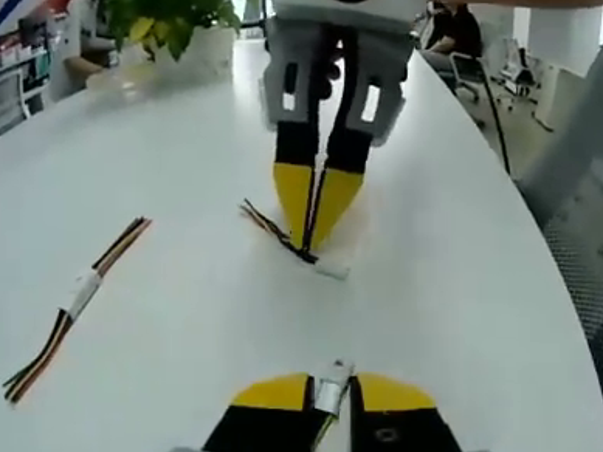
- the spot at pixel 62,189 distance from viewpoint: 286 millimetres
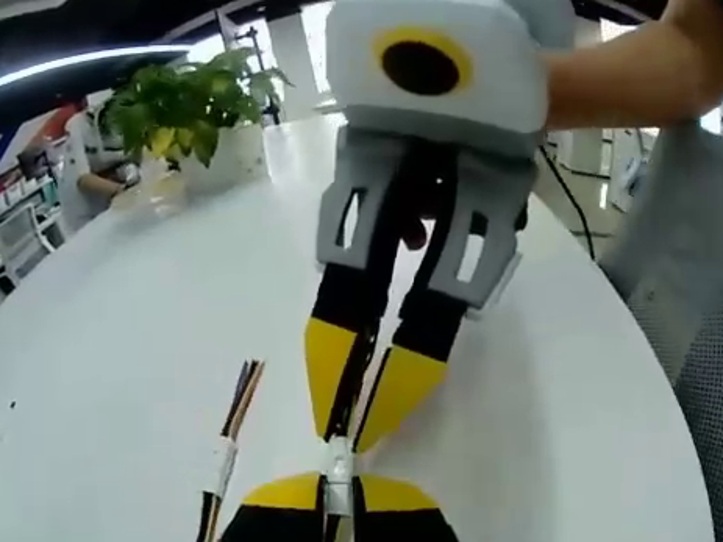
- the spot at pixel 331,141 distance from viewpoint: 873 millimetres
